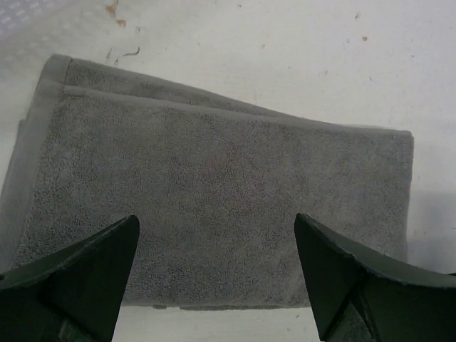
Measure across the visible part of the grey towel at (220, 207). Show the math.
Real span ~ 38.9 cm
Edges: (12, 162), (405, 248)
Span in pixels = sqrt((405 - 12)**2 + (248 - 162)**2) = 402 px
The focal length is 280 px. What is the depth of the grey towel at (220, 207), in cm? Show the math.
Distance = focal length * real span / span in pixels = 280 * 38.9 / 402 = 27.1 cm
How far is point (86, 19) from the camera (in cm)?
23.6
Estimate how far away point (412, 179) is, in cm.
32.5
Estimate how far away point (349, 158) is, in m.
0.301
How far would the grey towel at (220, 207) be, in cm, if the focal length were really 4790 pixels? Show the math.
Distance = focal length * real span / span in pixels = 4790 * 38.9 / 402 = 463.5 cm
